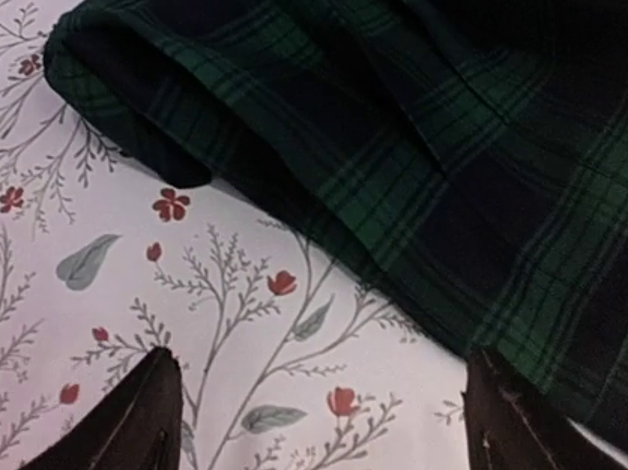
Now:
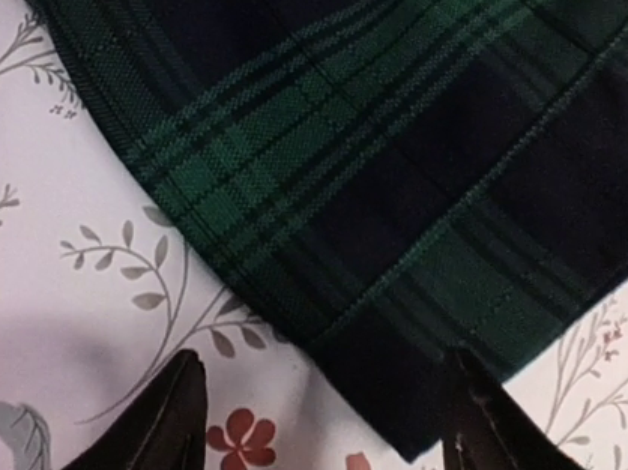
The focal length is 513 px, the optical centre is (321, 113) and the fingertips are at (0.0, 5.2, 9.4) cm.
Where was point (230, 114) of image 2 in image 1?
[511, 311]
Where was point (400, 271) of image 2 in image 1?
[618, 364]
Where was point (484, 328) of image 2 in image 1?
out of view
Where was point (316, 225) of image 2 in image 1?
[570, 355]
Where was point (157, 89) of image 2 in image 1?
[467, 311]
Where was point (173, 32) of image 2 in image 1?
[465, 277]
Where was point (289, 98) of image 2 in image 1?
[533, 290]
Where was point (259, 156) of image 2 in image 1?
[533, 329]
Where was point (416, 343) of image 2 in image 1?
out of view
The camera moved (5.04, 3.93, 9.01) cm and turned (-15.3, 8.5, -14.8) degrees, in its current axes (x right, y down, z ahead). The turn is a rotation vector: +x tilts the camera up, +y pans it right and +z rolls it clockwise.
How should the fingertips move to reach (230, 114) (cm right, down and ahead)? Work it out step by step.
Match in image 1: (511, 311)
Lens distortion: too large to triangulate
Estimated depth ≈ 11.7 cm
Right of the camera = (x - centre x) * depth / focal length = (230 - 321) * 11.7 / 513 = -2.1 cm
Down from the camera = (y - centre y) * depth / focal length = (114 - 113) * 11.7 / 513 = 0.0 cm
Offset = (right, down, depth) - fingertips = (-2.1, 0.0, 11.7) - (0.0, 5.2, 9.4) = (-2.1, -5.2, 2.3) cm
Between the fingers? no
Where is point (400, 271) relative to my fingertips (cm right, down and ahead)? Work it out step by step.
Match in image 1: (618, 364)
Lens distortion: too large to triangulate
Estimated depth ≈ 11.4 cm
Right of the camera = (x - centre x) * depth / focal length = (400 - 321) * 11.4 / 513 = 1.8 cm
Down from the camera = (y - centre y) * depth / focal length = (271 - 113) * 11.4 / 513 = 3.5 cm
Offset = (right, down, depth) - fingertips = (1.8, 3.5, 11.4) - (0.0, 5.2, 9.4) = (1.8, -1.7, 2.0) cm
Between the fingers? no
